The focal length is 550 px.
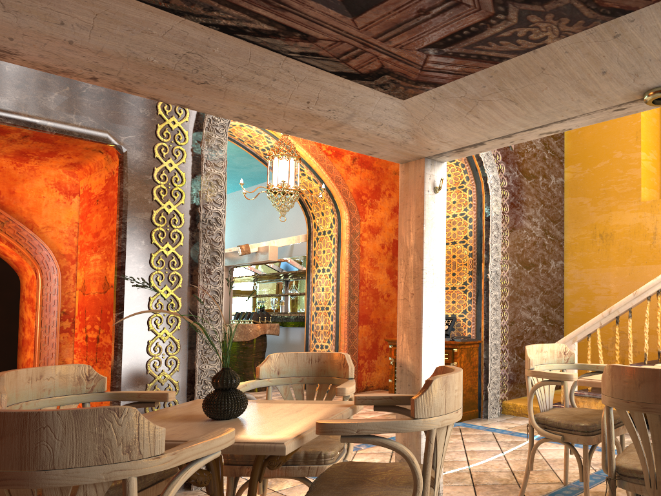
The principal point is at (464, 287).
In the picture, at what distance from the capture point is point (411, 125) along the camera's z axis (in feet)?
10.4

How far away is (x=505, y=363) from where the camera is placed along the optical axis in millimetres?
7746

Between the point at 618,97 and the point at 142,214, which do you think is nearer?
the point at 618,97

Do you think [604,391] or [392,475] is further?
[604,391]

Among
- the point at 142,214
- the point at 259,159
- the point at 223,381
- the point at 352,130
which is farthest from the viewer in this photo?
the point at 259,159

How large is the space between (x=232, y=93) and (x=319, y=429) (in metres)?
1.60

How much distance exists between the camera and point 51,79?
12.8 feet

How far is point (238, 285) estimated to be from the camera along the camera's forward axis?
13235mm

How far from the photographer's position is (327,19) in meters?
2.10

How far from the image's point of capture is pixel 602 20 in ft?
6.96

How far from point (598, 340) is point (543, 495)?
2.87m

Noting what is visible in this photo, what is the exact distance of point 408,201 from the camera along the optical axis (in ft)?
12.3

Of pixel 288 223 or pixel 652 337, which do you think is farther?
pixel 288 223

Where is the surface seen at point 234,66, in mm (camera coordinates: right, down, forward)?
(-1012, -961, 2396)

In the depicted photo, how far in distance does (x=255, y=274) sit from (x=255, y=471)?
1011 centimetres

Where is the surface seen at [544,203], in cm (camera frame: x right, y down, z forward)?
(125, -130, 858)

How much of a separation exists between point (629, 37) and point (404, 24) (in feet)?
2.95

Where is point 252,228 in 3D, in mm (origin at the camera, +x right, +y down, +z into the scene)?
(-5015, -1383, 13006)

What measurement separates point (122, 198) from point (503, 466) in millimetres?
3926

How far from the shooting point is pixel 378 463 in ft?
9.21

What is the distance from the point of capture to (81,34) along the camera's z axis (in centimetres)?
205

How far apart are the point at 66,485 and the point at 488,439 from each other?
4.96m

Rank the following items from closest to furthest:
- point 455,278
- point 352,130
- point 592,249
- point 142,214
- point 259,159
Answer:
1. point 352,130
2. point 142,214
3. point 455,278
4. point 592,249
5. point 259,159
